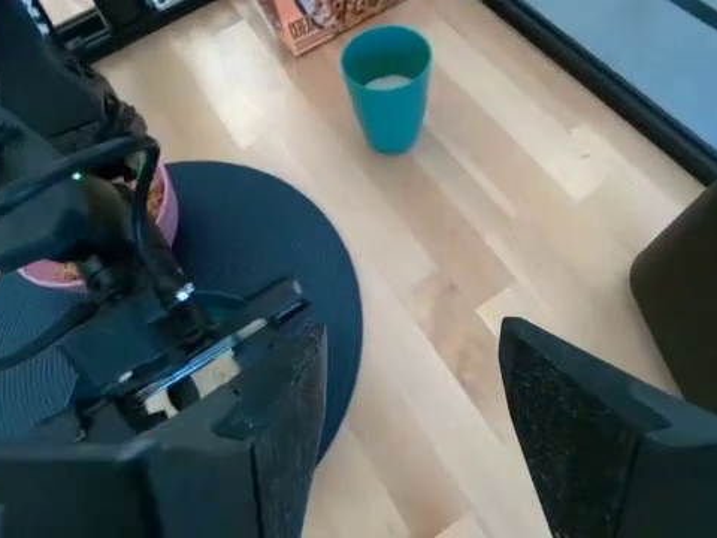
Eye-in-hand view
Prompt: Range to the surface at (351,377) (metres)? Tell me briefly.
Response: The surface at (351,377) has a depth from the camera of 0.40m.

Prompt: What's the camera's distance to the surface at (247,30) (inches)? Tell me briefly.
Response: Along the camera's viewing axis, the surface at (247,30) is 24in out.

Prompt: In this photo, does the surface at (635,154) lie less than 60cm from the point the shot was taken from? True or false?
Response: true

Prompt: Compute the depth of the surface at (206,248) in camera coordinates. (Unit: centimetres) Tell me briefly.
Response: Measured from the camera, the surface at (206,248) is 48cm away.

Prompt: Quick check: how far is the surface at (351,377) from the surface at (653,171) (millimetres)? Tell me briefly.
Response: Straight-line distance, the surface at (351,377) to the surface at (653,171): 340mm.

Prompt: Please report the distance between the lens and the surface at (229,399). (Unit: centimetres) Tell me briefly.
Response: The z-distance from the camera to the surface at (229,399) is 7cm.

